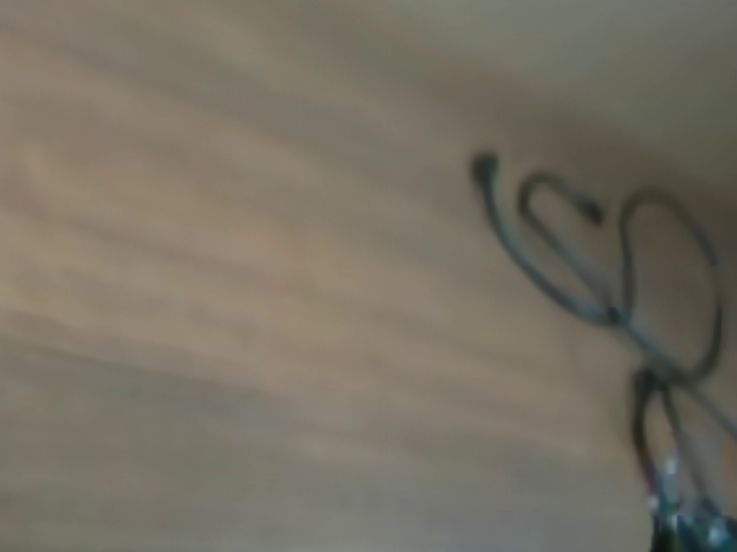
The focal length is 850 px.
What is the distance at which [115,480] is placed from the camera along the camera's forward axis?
0.248m

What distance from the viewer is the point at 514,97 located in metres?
0.710

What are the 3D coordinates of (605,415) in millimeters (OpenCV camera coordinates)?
(126, 75, 480)

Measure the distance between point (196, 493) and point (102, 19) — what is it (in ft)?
0.779

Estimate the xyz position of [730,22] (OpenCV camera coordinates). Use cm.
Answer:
(31.4, -22.3, 76.9)

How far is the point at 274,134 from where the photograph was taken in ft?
1.404

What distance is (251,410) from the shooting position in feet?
0.992

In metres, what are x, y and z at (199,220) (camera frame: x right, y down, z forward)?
(-0.071, -0.023, 0.346)

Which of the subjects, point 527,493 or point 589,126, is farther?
point 589,126

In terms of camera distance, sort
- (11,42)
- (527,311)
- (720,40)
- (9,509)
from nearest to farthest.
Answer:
(9,509) → (11,42) → (527,311) → (720,40)

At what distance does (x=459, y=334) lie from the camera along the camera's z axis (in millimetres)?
429

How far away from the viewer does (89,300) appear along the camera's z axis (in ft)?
0.919

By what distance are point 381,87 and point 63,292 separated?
0.321 metres

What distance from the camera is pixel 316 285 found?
37.3 cm

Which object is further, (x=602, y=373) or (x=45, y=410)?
(x=602, y=373)

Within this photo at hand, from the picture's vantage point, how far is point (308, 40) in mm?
521

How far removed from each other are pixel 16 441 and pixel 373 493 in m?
0.138

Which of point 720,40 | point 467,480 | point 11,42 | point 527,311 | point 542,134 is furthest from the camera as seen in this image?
point 720,40

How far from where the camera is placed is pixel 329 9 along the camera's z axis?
1.878ft

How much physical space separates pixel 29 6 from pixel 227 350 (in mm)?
181

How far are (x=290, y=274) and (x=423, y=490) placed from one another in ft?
0.341

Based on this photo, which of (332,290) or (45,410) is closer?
(45,410)

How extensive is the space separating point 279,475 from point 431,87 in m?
0.377
